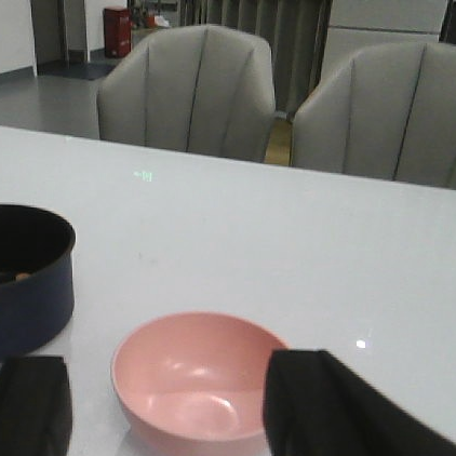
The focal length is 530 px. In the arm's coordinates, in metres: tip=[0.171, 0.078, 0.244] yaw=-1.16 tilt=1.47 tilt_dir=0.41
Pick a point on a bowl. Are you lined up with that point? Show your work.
Bowl: at (190, 370)
Where the gripper would land if lowered vertically: below the picture
Gap right in the picture ≈ 0.018 m
Gap up in the picture ≈ 0.252 m
Picture right, in the arm's axes = (cos(yaw), sin(yaw)) = (cos(-1.16), sin(-1.16)) = (0.399, -0.917)
Picture up, in the arm's axes = (-sin(yaw), cos(yaw)) = (0.917, 0.399)
Move = gap right * picture right + gap up * picture up = 0.018 * (0.399, -0.917) + 0.252 * (0.917, 0.399) = (0.238, 0.084) m
New position = tip + move = (0.171, 0.078) + (0.238, 0.084) = (0.409, 0.162) m
Distance to move = sqrt(0.238^2 + 0.084^2) = 0.252 m
Lined up (within 0.02 m)? 0.252 >= 0.02, so no
